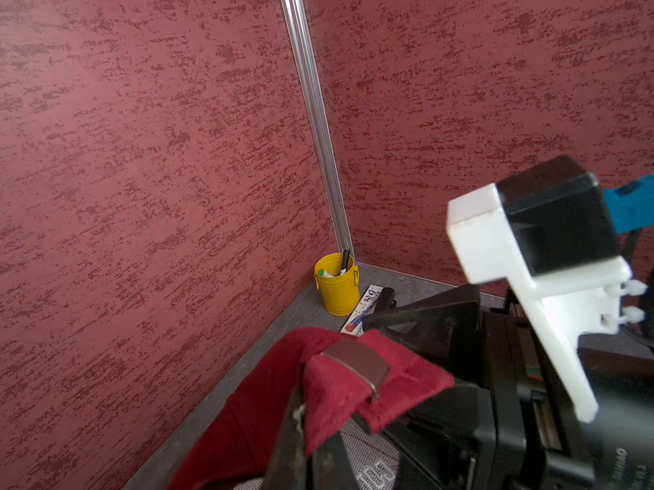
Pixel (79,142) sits 357 millimeters from the camera.
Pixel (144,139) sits 420 millimeters from the camera.
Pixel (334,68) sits 641 millimeters from the camera.
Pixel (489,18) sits 454 millimeters from the camera.
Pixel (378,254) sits 867 millimeters from the camera.
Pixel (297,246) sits 746 millimeters from the camera.
